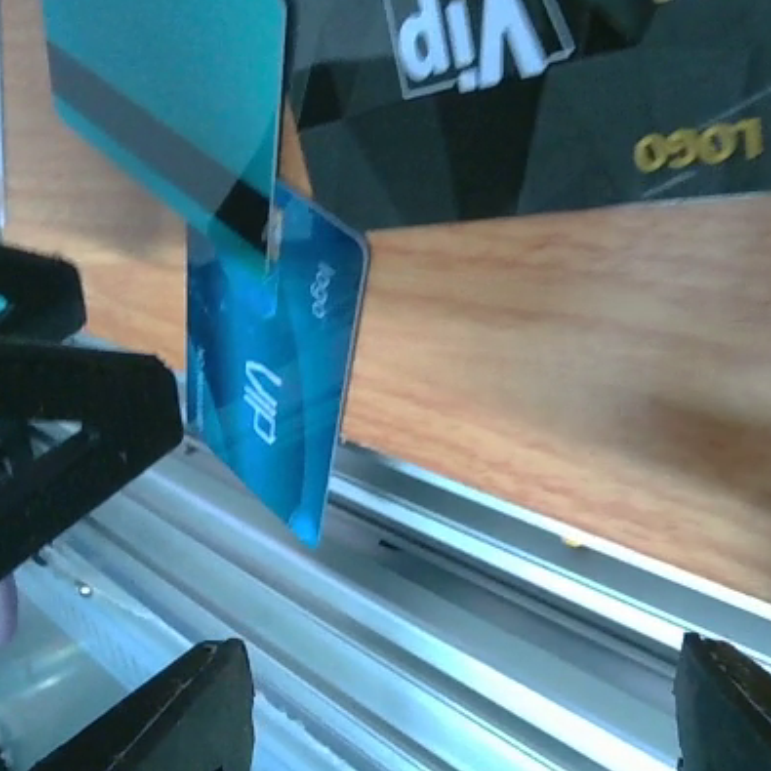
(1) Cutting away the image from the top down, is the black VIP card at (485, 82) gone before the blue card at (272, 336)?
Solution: yes
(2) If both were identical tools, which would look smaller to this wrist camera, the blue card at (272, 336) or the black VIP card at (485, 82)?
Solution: the blue card
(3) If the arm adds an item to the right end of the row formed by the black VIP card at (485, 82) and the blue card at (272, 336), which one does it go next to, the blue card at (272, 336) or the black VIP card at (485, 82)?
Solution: the black VIP card
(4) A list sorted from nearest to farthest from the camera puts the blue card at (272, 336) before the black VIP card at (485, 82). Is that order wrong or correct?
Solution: wrong
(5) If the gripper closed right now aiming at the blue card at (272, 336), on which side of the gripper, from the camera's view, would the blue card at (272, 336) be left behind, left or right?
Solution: left
